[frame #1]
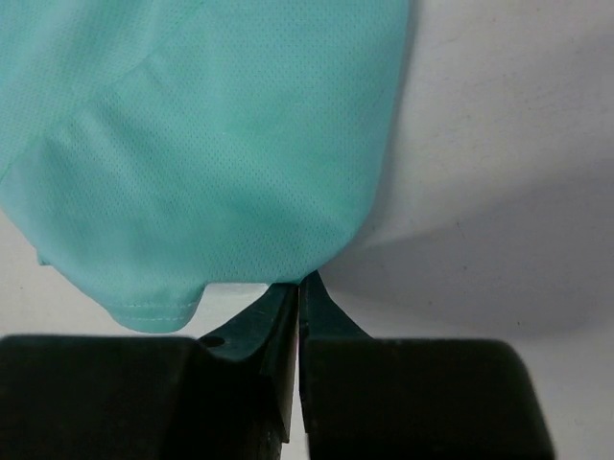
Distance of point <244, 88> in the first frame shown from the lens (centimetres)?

12.5 cm

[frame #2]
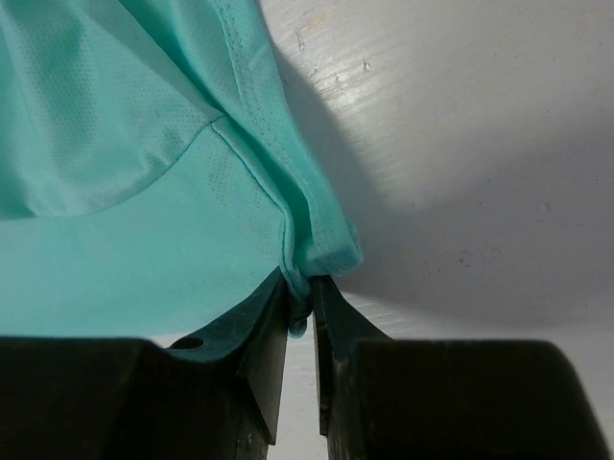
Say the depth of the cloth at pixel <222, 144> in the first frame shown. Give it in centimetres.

13.2 cm

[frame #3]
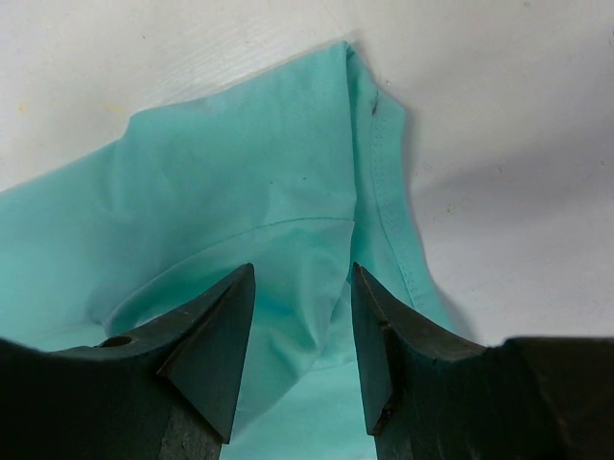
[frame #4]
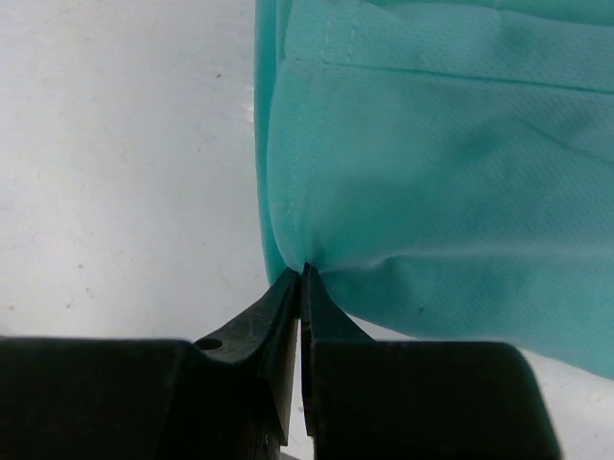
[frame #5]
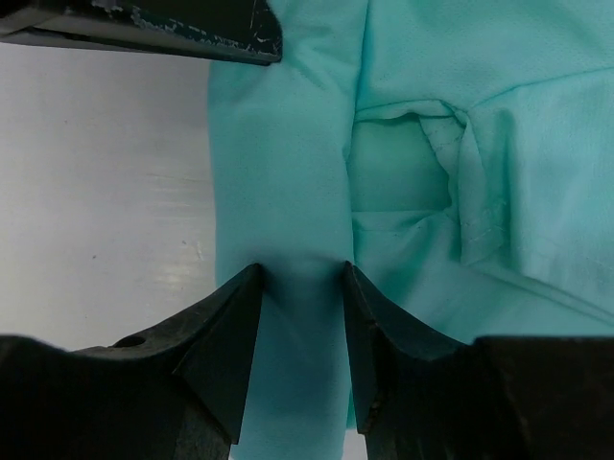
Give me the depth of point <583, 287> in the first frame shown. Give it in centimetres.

12.4 cm

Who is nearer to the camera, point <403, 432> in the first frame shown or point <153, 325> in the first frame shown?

Point <403, 432> in the first frame shown

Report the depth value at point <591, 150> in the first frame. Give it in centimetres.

11.1 cm

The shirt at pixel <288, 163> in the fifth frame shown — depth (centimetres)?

14.3 cm

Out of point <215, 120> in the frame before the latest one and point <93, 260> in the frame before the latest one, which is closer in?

Point <215, 120> in the frame before the latest one

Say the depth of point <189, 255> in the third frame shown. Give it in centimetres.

22.3 cm

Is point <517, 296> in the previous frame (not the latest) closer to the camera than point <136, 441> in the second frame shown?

No

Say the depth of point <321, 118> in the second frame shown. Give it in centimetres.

12.7 cm

